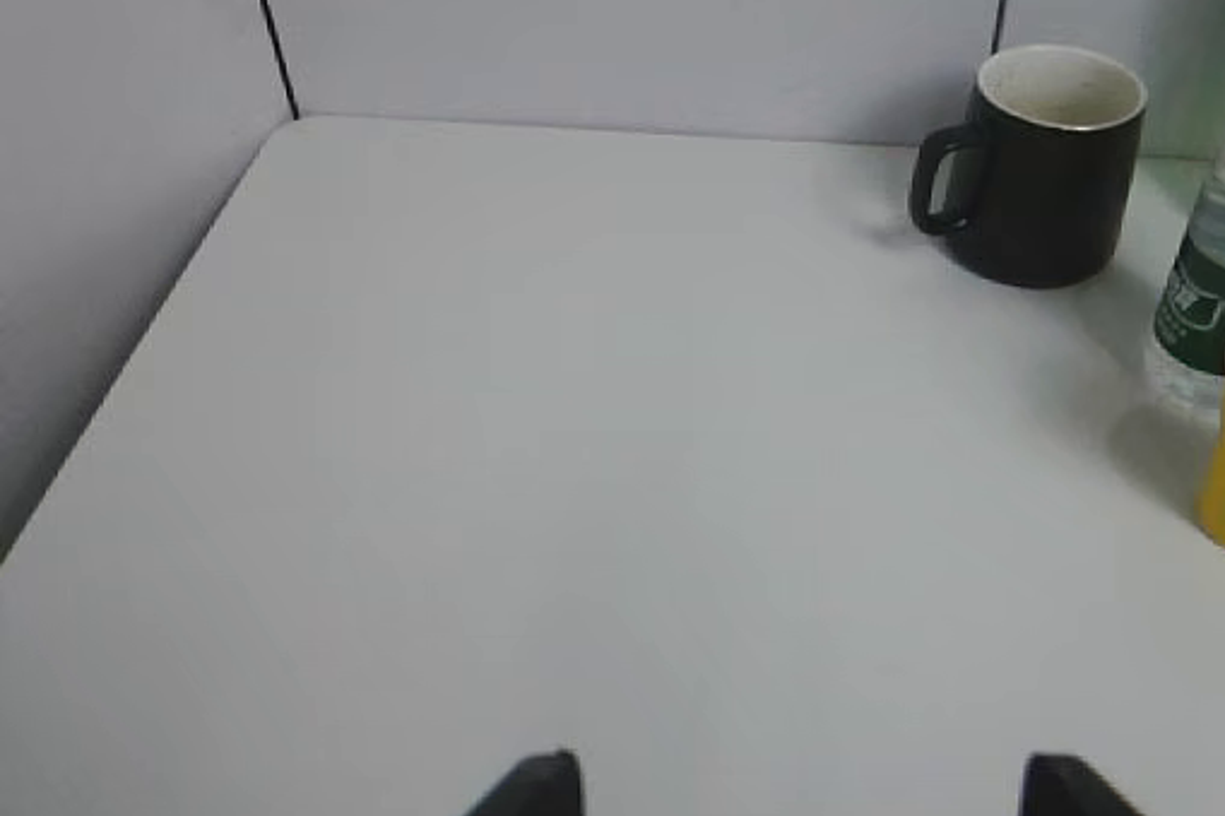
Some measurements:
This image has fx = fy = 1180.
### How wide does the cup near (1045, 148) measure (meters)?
Around 0.105 m, I'd say.

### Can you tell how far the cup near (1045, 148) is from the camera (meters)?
Approximately 0.548 m.

